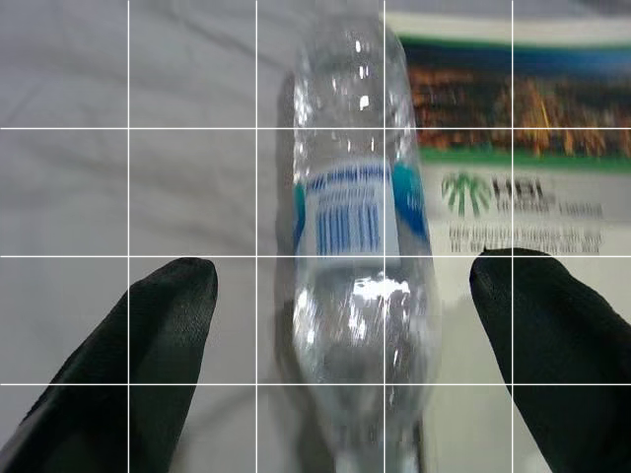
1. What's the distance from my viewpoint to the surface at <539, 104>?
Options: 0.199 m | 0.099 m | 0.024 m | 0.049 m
0.199 m
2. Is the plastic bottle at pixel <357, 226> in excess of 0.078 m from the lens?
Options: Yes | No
Yes
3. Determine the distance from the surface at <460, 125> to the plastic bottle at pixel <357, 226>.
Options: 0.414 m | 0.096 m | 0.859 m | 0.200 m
0.096 m
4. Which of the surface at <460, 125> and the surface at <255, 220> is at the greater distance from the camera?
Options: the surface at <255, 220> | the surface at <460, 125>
the surface at <460, 125>
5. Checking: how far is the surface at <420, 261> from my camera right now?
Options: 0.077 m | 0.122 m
0.122 m
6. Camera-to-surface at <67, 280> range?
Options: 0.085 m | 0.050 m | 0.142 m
0.142 m
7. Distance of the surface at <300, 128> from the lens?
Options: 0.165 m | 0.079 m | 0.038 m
0.165 m
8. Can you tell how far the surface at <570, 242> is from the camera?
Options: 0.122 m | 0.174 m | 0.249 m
0.174 m
